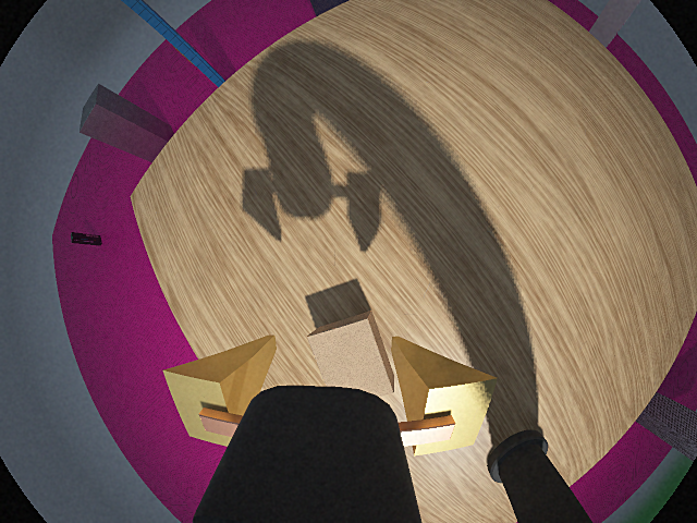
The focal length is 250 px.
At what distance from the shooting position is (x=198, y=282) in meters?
0.305

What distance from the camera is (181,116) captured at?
1.547 m

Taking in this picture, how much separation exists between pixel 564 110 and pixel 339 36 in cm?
36.6

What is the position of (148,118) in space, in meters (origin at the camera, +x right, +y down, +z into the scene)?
(-1.538, -1.102, 1.242)

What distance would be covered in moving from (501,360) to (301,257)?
26.0 cm

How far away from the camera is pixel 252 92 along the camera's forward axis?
0.999ft

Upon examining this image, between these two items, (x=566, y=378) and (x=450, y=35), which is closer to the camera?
(x=566, y=378)

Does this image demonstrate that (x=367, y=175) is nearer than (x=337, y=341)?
No

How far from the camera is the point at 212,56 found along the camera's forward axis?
1545 mm

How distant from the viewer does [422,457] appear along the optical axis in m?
0.240

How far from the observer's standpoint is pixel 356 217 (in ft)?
0.876

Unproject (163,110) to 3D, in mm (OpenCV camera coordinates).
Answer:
(-1788, -1461, 1617)

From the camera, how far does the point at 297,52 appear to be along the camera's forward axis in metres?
0.294

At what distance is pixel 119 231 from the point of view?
5.417 feet

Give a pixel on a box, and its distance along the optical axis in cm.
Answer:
[353,355], 21.8 cm

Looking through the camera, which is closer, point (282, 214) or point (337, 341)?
point (337, 341)

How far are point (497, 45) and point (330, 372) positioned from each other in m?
0.516

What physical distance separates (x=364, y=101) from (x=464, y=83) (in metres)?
0.142
